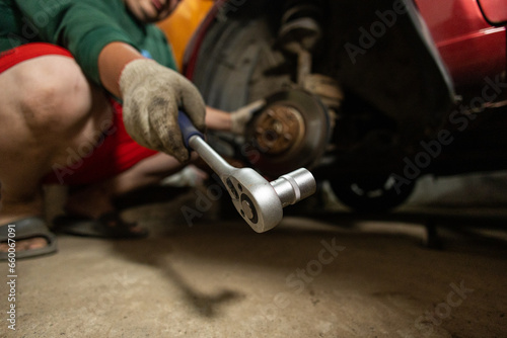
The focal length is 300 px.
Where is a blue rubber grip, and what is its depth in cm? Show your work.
Position in the image: (188, 129)
Endpoints: (179, 110), (190, 147)
Apparent size = sqrt((190 - 179)^2 + (147 - 110)^2) = 39 px
Real size: about 4.3 cm
Distance = focal length * real size / apparent size = 300 * 4.3 / 39 = 33.1 cm
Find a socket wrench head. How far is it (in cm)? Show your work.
Position in the image: (267, 195)
Endpoints: (232, 200), (315, 188)
Apparent size = sqrt((315 - 232)^2 + (200 - 188)^2) = 84 px
Real size: about 7.2 cm
Distance = focal length * real size / apparent size = 300 * 7.2 / 84 = 25.7 cm
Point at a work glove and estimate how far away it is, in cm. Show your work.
Position in the image: (158, 106)
Endpoints: (135, 60), (187, 160)
Apparent size = sqrt((187 - 135)^2 + (160 - 60)^2) = 113 px
Real size: about 13.0 cm
Distance = focal length * real size / apparent size = 300 * 13.0 / 113 = 34.5 cm
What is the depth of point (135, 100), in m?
0.346
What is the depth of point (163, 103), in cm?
33.8
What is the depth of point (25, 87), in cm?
42.5
